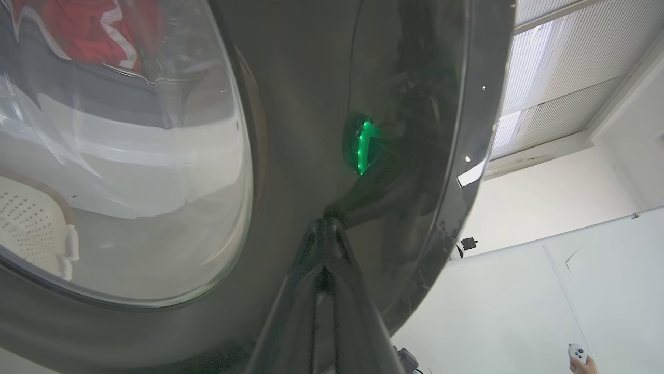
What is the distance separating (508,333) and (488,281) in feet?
0.785

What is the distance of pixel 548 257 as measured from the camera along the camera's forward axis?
3.932ft

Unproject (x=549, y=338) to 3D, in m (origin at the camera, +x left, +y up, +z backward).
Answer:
(-0.983, -0.716, -1.081)

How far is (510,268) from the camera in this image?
1.252 metres

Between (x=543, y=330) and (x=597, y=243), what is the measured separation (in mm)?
482

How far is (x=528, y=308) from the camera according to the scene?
1158 mm

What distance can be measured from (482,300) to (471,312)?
0.270 ft

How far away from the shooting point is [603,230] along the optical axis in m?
1.125

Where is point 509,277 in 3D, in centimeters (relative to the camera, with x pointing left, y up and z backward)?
(-89.5, -48.8, -123.9)

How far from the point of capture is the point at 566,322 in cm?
107.5

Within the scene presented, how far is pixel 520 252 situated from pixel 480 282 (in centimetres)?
25.6

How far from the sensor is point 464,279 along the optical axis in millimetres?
1318

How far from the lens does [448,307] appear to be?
129.4 cm

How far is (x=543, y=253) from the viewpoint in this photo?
1212 mm

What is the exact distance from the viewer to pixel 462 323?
4.069 ft

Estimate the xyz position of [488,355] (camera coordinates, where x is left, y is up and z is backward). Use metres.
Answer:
(-0.742, -0.825, -1.150)
